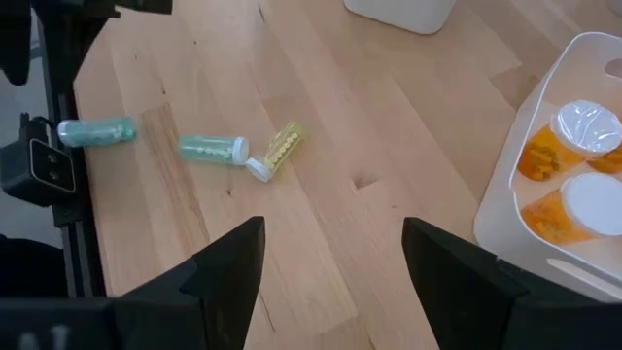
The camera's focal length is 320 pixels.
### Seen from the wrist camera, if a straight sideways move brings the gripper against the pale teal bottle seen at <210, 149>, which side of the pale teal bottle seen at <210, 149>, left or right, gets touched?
right

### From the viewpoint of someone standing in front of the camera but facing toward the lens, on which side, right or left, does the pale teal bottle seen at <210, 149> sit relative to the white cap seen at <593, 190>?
right

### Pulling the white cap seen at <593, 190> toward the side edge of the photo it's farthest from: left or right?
left

